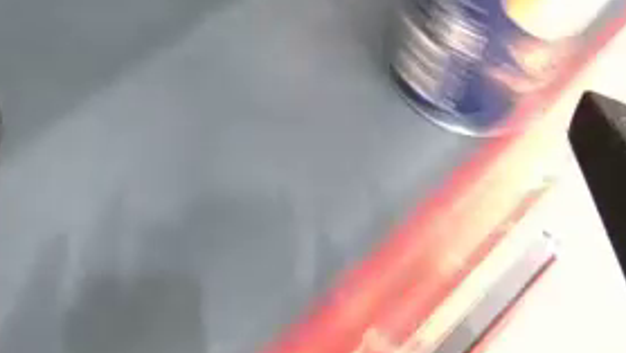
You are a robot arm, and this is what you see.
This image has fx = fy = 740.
Q: Camera distance of the point at (x=291, y=201)?
A: about 308 mm
Q: Tell me how far into the scene the point at (x=501, y=142) sits, measured from the camera.
A: about 329 mm
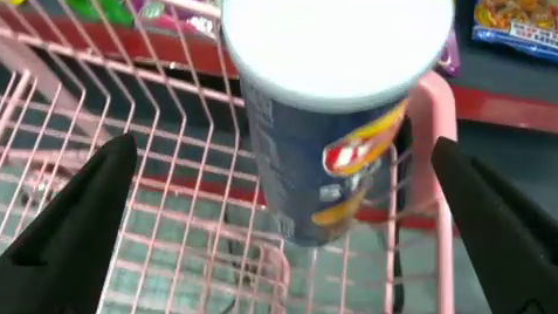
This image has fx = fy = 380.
Q: Camera distance of the point at (x=359, y=83)?
A: about 113 mm
Q: Tell me how far into the scene the point at (x=394, y=28) sits, measured from the camera.
A: about 119 mm
